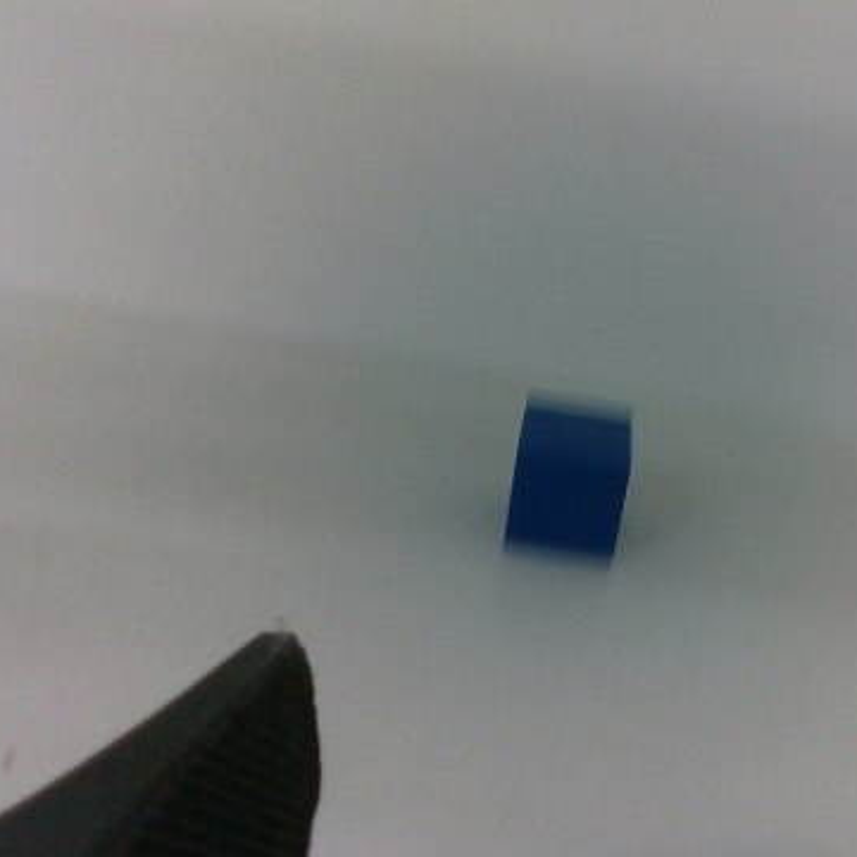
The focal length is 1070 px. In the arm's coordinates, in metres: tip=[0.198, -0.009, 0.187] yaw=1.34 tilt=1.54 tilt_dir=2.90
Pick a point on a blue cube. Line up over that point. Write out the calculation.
Blue cube: at (567, 477)
Going straight down, the gripper lands: below the picture
Offset right in the picture ≈ 0.003 m
Offset up in the picture ≈ 0.331 m
Picture right, in the arm's axes = (cos(yaw), sin(yaw)) = (cos(1.34), sin(1.34)) = (0.229, 0.973)
Picture up, in the arm's axes = (-sin(yaw), cos(yaw)) = (-0.973, 0.229)
Move = offset right * picture right + offset up * picture up = 0.003 * (0.229, 0.973) + 0.331 * (-0.973, 0.229) = (-0.321, 0.079) m
Target = tip + move = (0.198, -0.009) + (-0.321, 0.079) = (-0.123, 0.070) m
Length of the move = sqrt((-0.321)^2 + 0.079^2) = 0.331 m
Lined up to begin with (within 0.02 m)? 0.331 >= 0.02, so no
